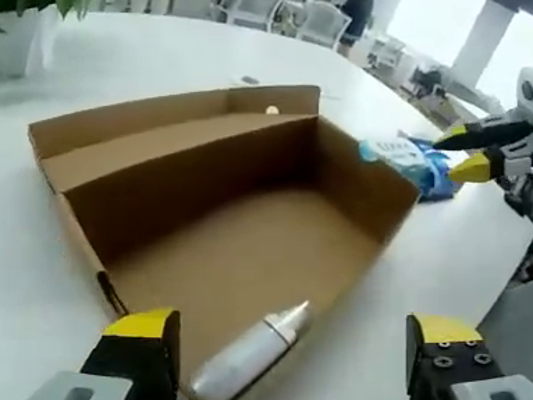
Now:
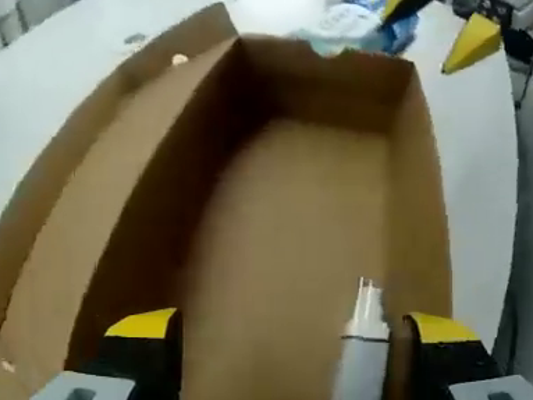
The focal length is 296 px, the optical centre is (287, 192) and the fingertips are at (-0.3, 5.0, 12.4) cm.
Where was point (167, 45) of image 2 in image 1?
[268, 96]
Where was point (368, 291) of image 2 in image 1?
[299, 308]
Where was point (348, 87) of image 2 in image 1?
[369, 192]
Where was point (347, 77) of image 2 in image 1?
[370, 180]
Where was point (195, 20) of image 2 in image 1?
[295, 89]
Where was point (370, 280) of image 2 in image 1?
[305, 306]
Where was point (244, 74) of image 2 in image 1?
[307, 144]
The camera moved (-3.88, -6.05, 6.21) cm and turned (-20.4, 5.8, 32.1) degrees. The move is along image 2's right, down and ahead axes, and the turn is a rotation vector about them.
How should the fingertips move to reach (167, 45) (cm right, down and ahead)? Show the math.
Match in image 1: (268, 96)
Lens distortion: too large to triangulate
Depth ≈ 24.7 cm
Right of the camera ≈ -11.7 cm
Down from the camera ≈ -14.4 cm
From the fingertips = (right, down, depth) − fingertips = (-11.7, -14.4, 24.7) − (-0.3, 5.0, 12.4) = (-11.4, -19.4, 12.3) cm
Between the fingers? no
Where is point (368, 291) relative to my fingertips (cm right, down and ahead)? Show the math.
Match in image 1: (299, 308)
Lens distortion: small
With the camera's turn undone = (299, 308) rotated by (20.4, -5.8, -32.1) degrees = (298, 188)
Disparity in y = 188 − 291 = -103 px
Pixels from centre = 188 − 192 = -4 px
Depth = (focal length × move down − pixels from centre × move ahead) / disparity = (296 × (-6.05) − (-4) × 6.21) / (-103) = (-1790.8 − (-24.84)) / (-103) = -1765.96 / (-103) = 17.1 cm
Right of the camera ≈ 5.0 cm
Down from the camera ≈ 6.2 cm
From the fingertips = (right, down, depth) − fingertips = (5.0, 6.2, 17.1) − (-0.3, 5.0, 12.4) = (5.3, 1.2, 4.7) cm
Between the fingers? no
